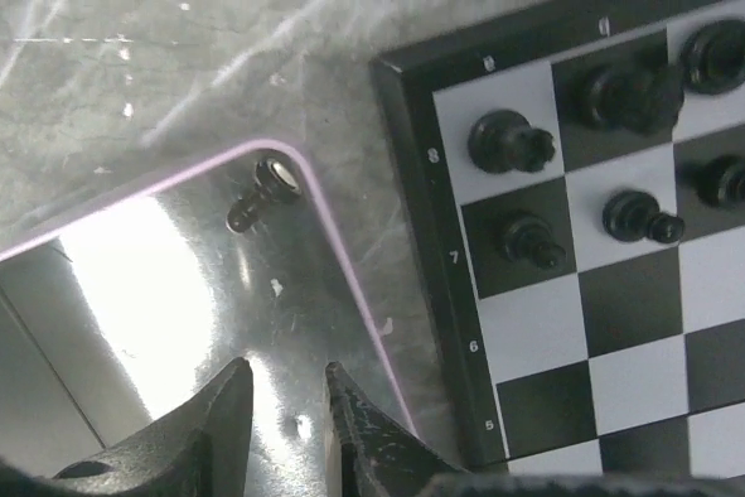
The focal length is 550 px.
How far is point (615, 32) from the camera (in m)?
0.14
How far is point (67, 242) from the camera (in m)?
0.18
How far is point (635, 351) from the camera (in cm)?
18.0
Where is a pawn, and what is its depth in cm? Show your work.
Position in the image: (634, 217)
Opposite edges: (603, 214), (681, 219)
Apparent size = sqrt((681 - 603)^2 + (219 - 214)^2) = 78 px
Real size ≈ 2.1 cm
Distance = focal length * real size / apparent size = 550 * 2.1 / 78 = 14.8 cm
